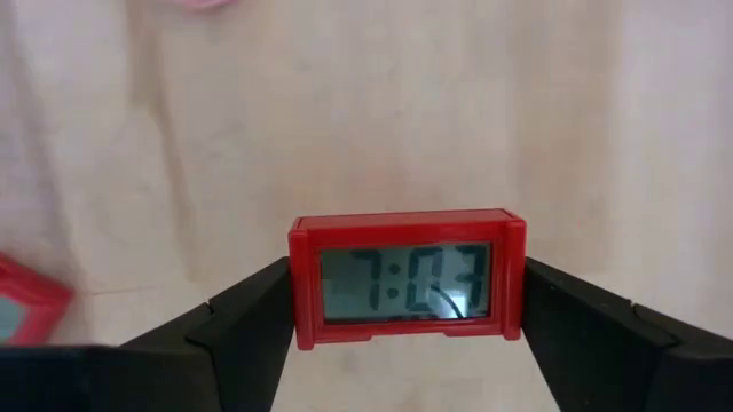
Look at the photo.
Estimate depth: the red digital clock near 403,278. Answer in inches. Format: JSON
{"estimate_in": 3.7}
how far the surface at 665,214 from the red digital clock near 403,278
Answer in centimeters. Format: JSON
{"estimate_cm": 13.8}
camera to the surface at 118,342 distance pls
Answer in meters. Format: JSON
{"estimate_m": 0.147}
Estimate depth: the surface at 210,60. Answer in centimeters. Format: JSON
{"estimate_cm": 13.1}
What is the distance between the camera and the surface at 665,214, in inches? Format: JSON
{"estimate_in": 6.3}
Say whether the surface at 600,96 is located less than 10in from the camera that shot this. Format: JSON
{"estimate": true}
